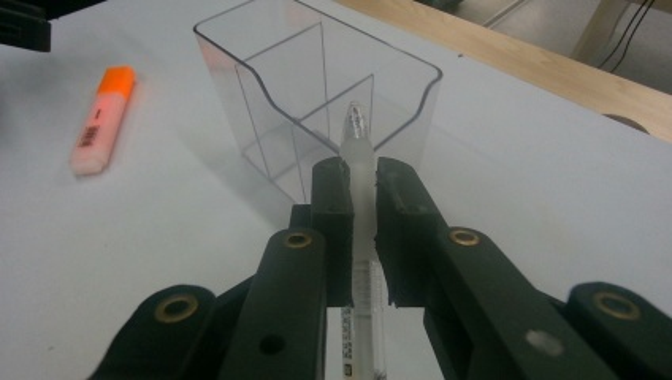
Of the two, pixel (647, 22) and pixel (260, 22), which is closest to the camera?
Pixel (260, 22), by the look of it.
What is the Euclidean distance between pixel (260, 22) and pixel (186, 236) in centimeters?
They're about 14.5 centimetres apart.
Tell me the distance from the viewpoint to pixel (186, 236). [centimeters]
Depth: 22.6 centimetres.
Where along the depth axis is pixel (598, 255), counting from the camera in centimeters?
Close to 20.8 centimetres.
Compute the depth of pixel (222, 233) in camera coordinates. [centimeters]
22.6 centimetres from the camera.
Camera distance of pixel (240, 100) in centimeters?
It's about 19.8 centimetres away.
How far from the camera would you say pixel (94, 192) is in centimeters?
About 25.0 centimetres from the camera.
